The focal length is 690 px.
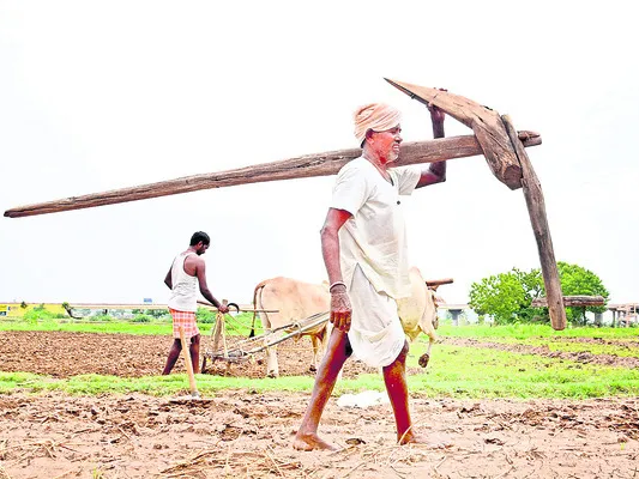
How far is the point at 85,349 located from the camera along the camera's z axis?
1545cm

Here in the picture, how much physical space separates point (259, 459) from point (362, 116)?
7.07 feet

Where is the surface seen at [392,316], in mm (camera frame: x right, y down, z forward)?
(441, 466, 4153)

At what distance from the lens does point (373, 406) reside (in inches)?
248

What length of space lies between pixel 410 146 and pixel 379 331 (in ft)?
4.48

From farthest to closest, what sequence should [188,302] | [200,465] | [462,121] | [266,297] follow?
[266,297] → [188,302] → [462,121] → [200,465]

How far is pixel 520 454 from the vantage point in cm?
406

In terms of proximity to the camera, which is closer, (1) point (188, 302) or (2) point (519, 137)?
(2) point (519, 137)

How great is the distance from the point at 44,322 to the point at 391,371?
94.0 ft

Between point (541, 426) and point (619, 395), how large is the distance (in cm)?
315

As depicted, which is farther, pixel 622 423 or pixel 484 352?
pixel 484 352

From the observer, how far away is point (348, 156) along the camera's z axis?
478 cm

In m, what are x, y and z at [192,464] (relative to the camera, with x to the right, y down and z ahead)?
(-0.71, 1.25, 3.82)

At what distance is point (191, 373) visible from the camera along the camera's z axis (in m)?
6.29

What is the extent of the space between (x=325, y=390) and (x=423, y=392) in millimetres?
3571

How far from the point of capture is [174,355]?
896cm

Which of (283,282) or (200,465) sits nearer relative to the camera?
(200,465)

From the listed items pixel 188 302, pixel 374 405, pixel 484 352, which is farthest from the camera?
pixel 484 352

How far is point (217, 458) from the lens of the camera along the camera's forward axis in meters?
3.90

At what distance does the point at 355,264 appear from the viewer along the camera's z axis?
4163mm

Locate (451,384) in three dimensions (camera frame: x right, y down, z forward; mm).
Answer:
(1542, 1704, 8064)

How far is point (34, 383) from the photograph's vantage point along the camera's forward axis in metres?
7.73

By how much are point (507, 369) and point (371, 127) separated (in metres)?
8.49
